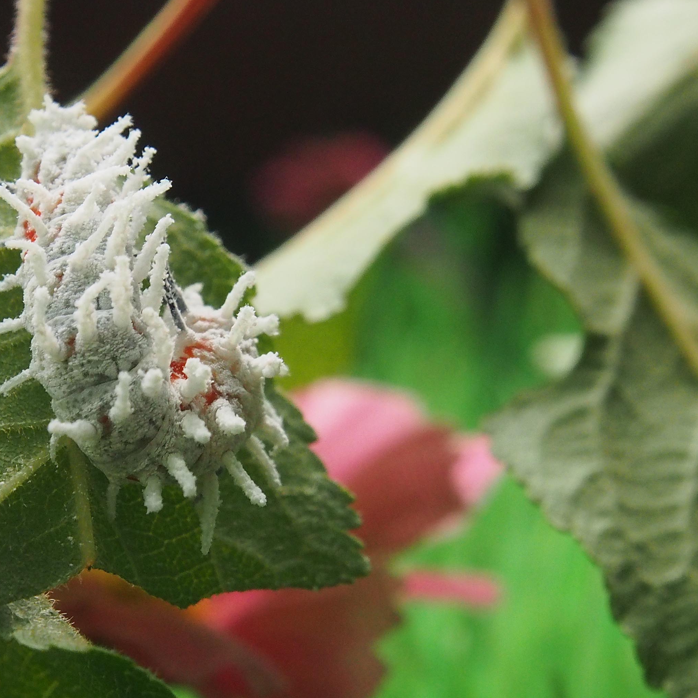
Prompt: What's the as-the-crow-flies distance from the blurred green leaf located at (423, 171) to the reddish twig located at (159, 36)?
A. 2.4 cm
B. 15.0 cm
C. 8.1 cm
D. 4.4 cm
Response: A

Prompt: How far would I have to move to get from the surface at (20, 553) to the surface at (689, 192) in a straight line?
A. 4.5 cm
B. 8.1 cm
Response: B

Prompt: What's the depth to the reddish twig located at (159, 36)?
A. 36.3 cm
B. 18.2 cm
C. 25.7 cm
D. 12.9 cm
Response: D

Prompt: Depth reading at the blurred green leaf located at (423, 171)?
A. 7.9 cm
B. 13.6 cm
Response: B

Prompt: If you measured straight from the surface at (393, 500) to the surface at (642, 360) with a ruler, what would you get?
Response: 2.1 cm

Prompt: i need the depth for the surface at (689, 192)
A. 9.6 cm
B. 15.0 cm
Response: B

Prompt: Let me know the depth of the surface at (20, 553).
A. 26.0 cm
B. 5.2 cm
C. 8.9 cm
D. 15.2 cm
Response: C

